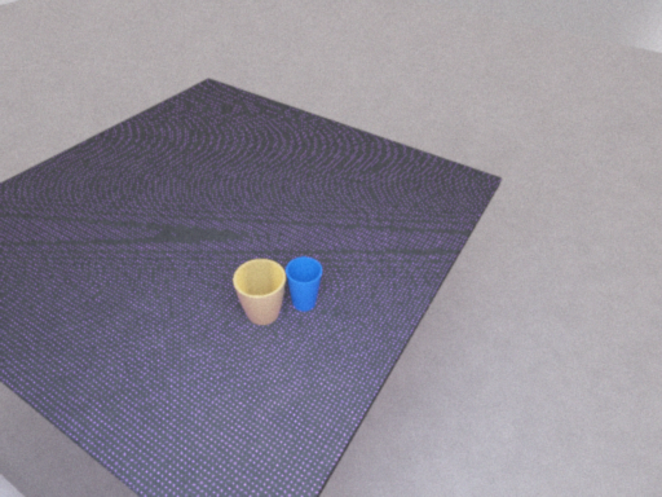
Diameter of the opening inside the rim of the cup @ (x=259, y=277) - 9.2 cm
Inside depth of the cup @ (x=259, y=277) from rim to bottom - 10.3 cm
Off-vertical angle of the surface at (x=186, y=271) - 90 deg
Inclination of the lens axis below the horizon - 45 deg
